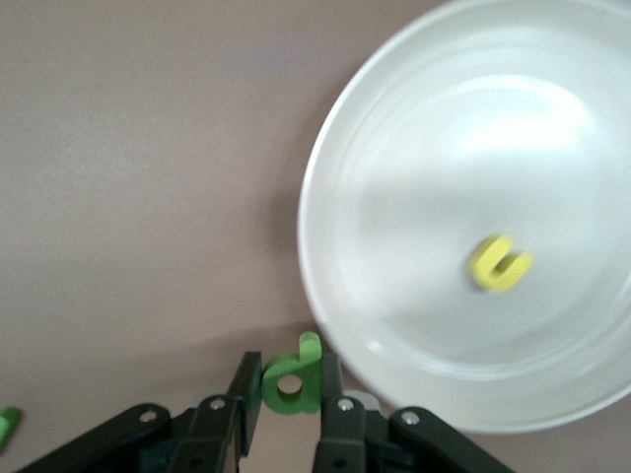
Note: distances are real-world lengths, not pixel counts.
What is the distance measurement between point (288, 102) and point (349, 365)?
128 mm

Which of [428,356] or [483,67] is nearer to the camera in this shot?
[483,67]

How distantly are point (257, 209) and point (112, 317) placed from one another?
9.5 centimetres

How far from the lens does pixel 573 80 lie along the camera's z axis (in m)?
0.175

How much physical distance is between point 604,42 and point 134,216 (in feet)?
0.758

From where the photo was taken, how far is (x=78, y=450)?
0.097m

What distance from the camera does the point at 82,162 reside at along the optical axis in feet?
0.610

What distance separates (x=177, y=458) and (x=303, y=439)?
5.48 inches

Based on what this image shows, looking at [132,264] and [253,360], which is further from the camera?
[132,264]

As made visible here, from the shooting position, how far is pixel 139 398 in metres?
0.205

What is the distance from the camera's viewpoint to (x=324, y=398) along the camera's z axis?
12.4 centimetres

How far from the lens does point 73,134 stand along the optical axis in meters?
0.184

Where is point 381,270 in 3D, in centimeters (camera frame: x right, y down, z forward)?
(3.1, 1.6, 19.1)

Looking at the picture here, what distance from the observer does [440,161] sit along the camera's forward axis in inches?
7.26

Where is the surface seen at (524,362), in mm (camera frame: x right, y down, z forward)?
(108, 65, 198)

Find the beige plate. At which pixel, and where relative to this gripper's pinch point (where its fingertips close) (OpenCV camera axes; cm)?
[394, 196], offset (4.8, -8.0, 2.2)

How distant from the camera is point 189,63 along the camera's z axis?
0.180 m

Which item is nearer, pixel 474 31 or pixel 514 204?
pixel 474 31
